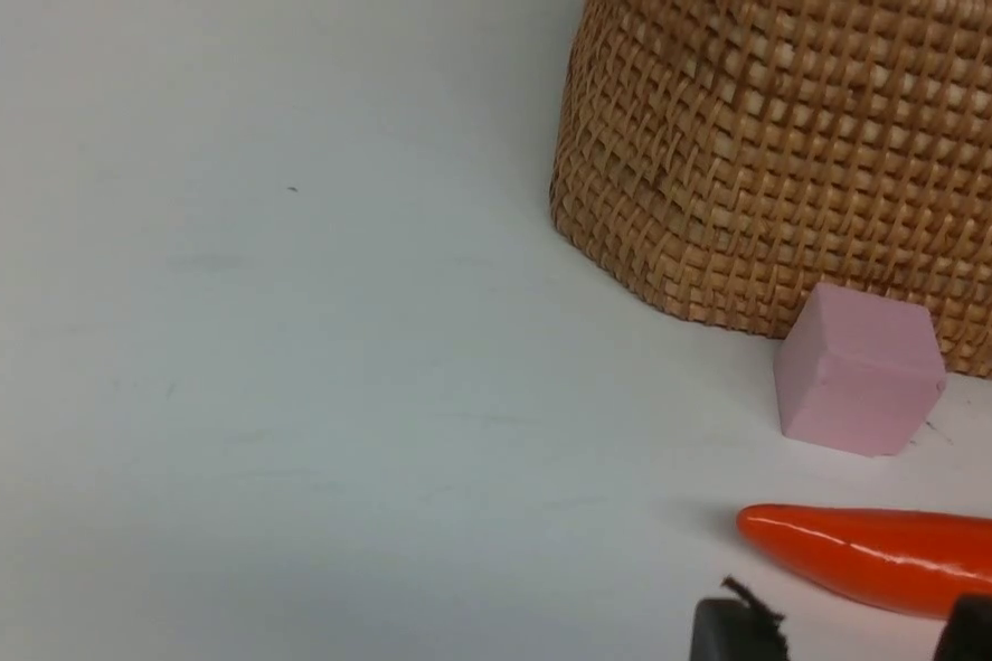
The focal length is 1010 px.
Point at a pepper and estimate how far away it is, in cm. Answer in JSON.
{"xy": [903, 560], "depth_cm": 25.3}
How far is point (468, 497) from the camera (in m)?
0.27
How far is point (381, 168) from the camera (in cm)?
37.9
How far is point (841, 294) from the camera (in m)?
0.31
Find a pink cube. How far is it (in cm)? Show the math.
Pixel: (858, 359)
Opposite edges: (777, 353), (942, 392)
Apparent size = √((942 - 777)² + (392 - 353)²) = 170 px
Actual size ≈ 5.0 cm
Distance from the camera = focal length × actual size / apparent size = 1010 × 5.0 / 170 = 29.7 cm
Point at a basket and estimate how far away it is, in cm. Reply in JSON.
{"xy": [903, 149], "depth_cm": 28.7}
